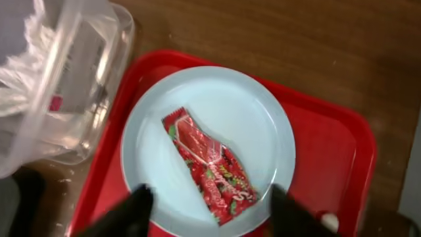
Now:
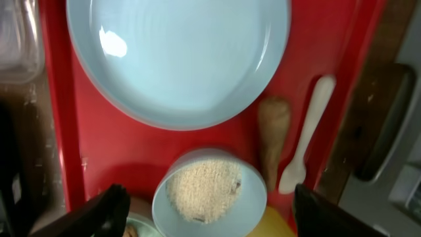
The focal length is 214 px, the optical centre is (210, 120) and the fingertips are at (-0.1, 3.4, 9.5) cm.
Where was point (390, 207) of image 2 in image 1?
out of view
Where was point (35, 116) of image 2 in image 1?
[63, 193]
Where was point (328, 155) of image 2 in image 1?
out of view
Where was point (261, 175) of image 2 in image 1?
out of view
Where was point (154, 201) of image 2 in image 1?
out of view
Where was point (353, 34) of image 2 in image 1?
[353, 180]
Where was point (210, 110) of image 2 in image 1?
[217, 225]
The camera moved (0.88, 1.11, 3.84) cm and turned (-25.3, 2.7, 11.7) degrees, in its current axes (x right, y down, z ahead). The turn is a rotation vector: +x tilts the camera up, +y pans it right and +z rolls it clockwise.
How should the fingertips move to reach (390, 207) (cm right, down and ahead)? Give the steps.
Same point in image 1: out of view, so can't triangulate
Estimated depth ≈ 23.9 cm
Right of the camera ≈ 20.3 cm
Down from the camera ≈ 9.8 cm
From the fingertips = (right, down, depth) - fingertips = (20.3, 9.8, 23.9) - (-0.1, 3.4, 9.5) = (20.4, 6.4, 14.4) cm
Between the fingers? no
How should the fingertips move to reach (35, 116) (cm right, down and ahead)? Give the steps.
Same point in image 1: (63, 193)
Lens distortion: small
Corrected for the turn = (63, 193) rotated by (25.3, -2.7, -11.7) degrees = (68, 125)
Parallax in x = 68 - 35 = 33 px
Pixels from centre = 68 - 210 = -142 px
Depth = (focal length × move right - pixels from centre × move ahead) / parallax = (214 × 0.88 - (-142) × 3.84) / 33 = (188.32 - (-545.28)) / 33 = 733.6 / 33 = 22.2 cm
Right of the camera ≈ -18.4 cm
Down from the camera ≈ -0.4 cm
From the fingertips = (right, down, depth) - fingertips = (-18.4, -0.4, 22.2) - (-0.1, 3.4, 9.5) = (-18.3, -3.8, 12.7) cm
Between the fingers? no
